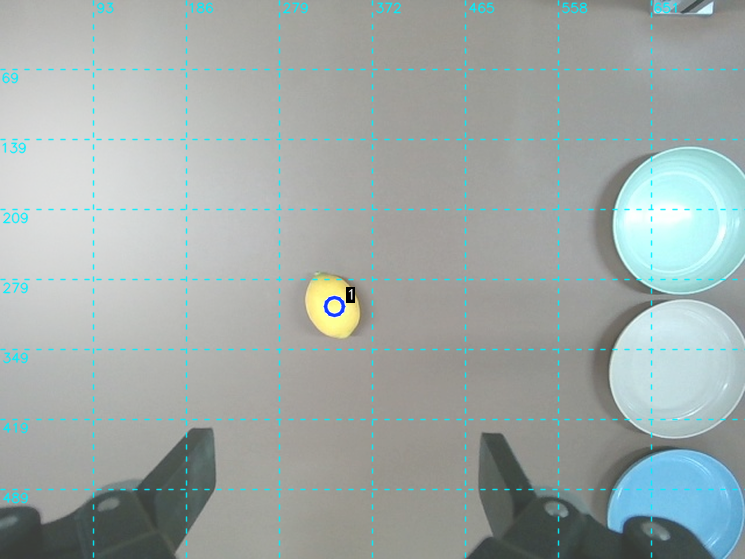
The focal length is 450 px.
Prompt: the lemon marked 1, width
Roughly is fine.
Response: 3 inches

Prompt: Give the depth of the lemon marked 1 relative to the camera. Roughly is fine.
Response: 23 inches

